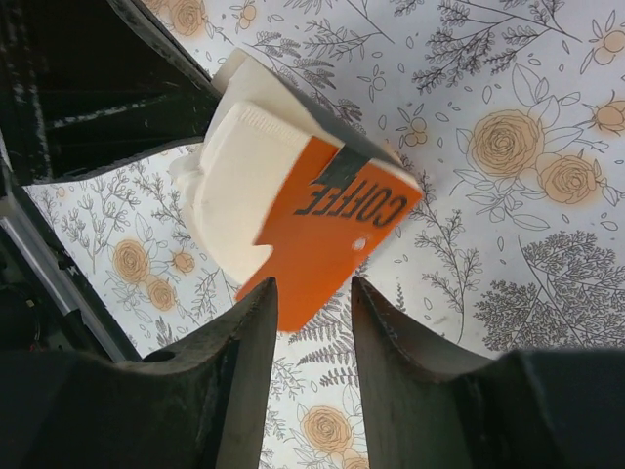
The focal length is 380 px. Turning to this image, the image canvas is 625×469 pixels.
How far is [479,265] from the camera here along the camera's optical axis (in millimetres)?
240

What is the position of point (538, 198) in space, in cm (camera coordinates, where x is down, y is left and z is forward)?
(-2.3, -13.1, 22.3)

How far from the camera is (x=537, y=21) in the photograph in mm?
211

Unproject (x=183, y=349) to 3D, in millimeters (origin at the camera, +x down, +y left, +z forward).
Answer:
(23, 28, 80)

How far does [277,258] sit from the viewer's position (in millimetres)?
166

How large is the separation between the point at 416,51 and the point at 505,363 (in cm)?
23.9

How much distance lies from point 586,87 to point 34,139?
256 millimetres

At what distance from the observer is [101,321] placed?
36.4 cm

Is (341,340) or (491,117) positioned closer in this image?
(491,117)

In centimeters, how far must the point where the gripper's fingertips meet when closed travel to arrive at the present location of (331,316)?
13.4

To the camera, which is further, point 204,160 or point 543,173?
point 543,173

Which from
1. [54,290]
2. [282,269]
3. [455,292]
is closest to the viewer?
[282,269]

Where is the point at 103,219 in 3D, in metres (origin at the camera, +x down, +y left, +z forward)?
(-0.017, 0.189, 0.336)

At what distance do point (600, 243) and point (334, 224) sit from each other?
0.16 metres

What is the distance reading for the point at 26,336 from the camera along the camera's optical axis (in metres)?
0.36

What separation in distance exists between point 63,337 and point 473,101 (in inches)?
15.81

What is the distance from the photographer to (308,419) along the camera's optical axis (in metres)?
0.30

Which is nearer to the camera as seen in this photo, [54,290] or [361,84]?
[361,84]

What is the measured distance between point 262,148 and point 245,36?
0.18 meters

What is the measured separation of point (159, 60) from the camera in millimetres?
127

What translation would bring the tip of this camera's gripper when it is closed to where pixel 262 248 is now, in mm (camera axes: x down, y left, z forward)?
(-15, 20, 6)

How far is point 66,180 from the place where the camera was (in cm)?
12.8

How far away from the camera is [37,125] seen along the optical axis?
10.8 cm

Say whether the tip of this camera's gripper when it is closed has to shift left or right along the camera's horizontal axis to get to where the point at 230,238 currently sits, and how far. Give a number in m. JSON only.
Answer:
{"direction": "left", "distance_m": 0.031}

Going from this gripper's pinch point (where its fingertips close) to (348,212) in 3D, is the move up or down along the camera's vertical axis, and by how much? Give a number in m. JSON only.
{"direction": "up", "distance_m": 0.031}

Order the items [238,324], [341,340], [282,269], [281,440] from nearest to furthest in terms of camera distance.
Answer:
[238,324] → [282,269] → [341,340] → [281,440]

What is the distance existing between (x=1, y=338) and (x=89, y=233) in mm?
120
